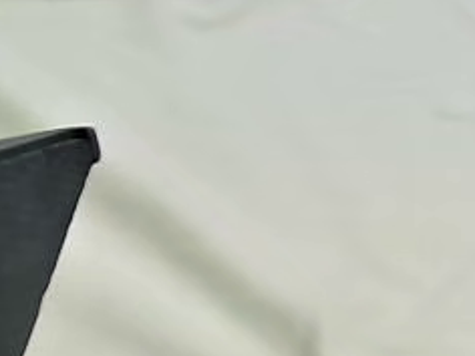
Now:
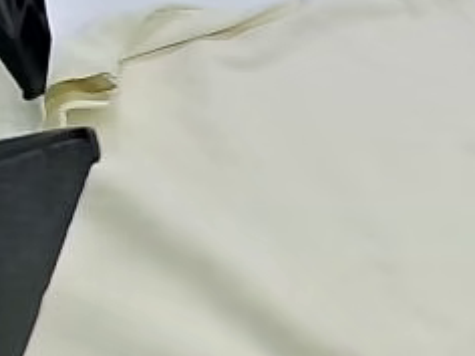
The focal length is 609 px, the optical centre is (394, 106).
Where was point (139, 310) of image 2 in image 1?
[85, 268]
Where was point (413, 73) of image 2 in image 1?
[379, 38]
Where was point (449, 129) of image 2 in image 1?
[415, 94]
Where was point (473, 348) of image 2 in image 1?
[436, 307]
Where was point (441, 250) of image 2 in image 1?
[405, 211]
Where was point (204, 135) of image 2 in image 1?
[158, 94]
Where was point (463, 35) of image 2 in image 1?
[431, 2]
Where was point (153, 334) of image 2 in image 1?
[99, 292]
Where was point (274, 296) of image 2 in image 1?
[230, 255]
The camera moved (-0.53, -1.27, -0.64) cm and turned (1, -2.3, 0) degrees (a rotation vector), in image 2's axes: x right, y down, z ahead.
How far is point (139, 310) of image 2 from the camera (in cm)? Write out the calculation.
In image 1: (85, 268)
Lens distortion: small
Corrected for the turn = (85, 268) rotated by (-1, 2.3, 0) degrees = (114, 276)
Shift in y = 276 − 310 = -34 px
Pixels from centre = 276 − 106 = 170 px
Depth = (focal length × move down − pixels from centre × move ahead) ÷ shift = (609 × (-1.27) − 170 × (-0.64)) ÷ (-34) = (-773.43 − (-108.8)) ÷ (-34) = -664.63 ÷ (-34) = 19.5 cm
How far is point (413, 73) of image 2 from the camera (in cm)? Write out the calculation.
In image 1: (379, 38)
Lens distortion: small
Corrected for the turn = (379, 38) rotated by (-1, 2.3, 0) degrees = (403, 49)
Shift in y = 49 − 73 = -24 px
Pixels from centre = 49 − 106 = -57 px
Depth = (focal length × move down − pixels from centre × move ahead) ÷ shift = (609 × (-1.27) − (-57) × (-0.64)) ÷ (-24) = (-773.43 − 36.48) ÷ (-24) = -809.91 ÷ (-24) = 33.7 cm
